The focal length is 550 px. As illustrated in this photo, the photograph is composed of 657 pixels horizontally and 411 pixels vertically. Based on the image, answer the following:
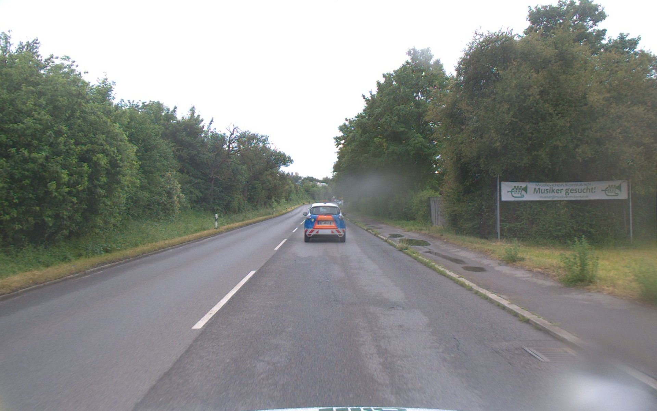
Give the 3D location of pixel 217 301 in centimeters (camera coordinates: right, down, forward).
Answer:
(-190, 155, 901)

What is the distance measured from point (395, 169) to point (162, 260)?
107 ft

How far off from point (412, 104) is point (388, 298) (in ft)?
124

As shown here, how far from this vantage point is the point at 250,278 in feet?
39.2

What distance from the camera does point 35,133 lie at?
15923 mm

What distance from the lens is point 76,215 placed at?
58.1ft

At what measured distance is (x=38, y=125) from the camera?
56.9 feet

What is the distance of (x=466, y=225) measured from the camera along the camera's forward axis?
2322 centimetres

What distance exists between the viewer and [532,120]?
1977 cm

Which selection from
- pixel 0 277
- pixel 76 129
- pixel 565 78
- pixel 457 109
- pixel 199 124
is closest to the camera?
pixel 0 277

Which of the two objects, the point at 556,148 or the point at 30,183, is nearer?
the point at 30,183

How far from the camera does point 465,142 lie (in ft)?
66.9

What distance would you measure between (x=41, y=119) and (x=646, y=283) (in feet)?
52.3

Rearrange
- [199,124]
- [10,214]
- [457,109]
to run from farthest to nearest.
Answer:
[199,124] → [457,109] → [10,214]

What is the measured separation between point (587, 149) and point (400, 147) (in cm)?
2736

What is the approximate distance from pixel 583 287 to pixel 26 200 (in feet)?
48.3

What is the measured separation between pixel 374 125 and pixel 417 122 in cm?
381

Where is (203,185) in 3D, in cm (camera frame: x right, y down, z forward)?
(-1154, -141, 4889)

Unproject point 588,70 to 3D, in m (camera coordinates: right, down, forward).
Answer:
(9.64, -4.76, 20.93)

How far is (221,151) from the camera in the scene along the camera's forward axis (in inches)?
1924

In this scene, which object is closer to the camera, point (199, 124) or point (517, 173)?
point (517, 173)

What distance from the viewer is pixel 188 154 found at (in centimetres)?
4745

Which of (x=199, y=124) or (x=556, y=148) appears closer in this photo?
(x=556, y=148)
